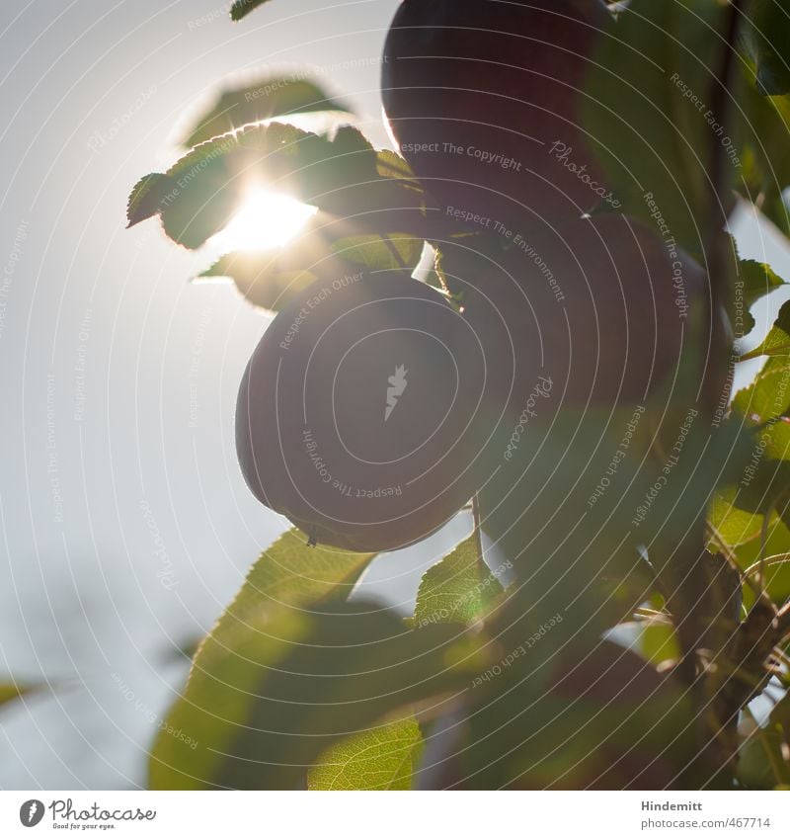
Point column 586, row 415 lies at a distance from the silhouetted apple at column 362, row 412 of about 5.5 centimetres.
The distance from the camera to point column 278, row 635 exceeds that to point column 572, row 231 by 4.5 centimetres.
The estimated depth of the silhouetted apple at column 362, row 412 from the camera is 23.9 centimetres.
